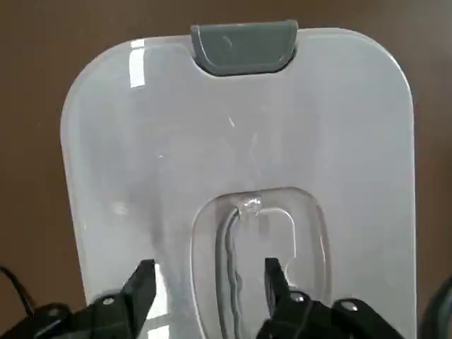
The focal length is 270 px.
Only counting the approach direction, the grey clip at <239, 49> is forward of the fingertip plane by 2.4 cm.
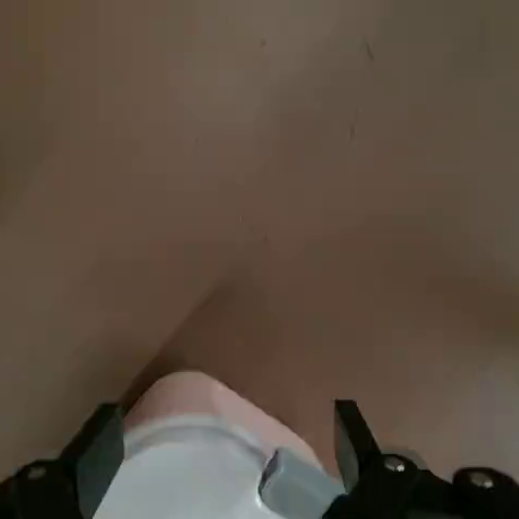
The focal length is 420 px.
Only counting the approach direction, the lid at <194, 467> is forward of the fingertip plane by 9.2 cm.
